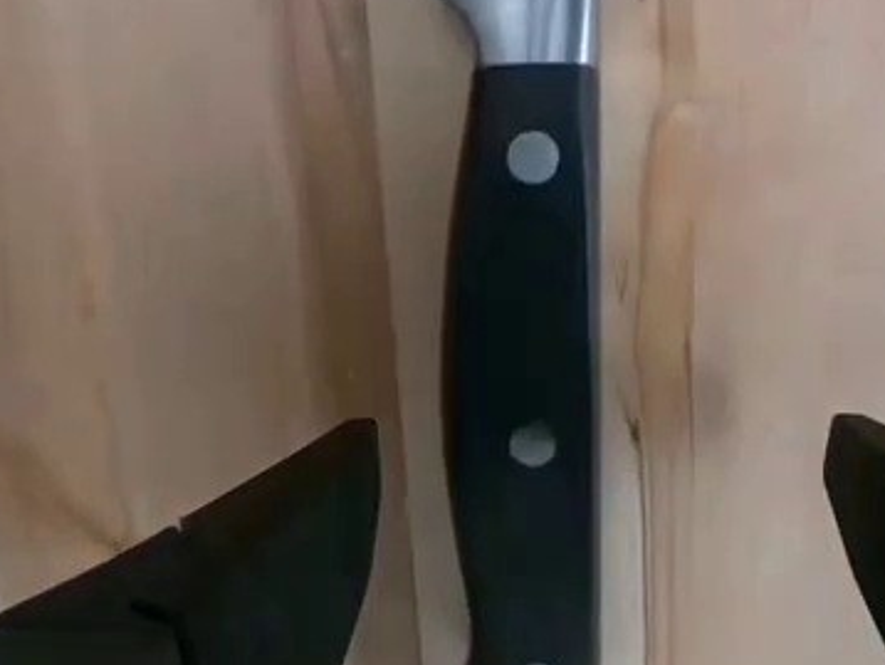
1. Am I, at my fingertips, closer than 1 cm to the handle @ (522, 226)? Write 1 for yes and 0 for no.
0
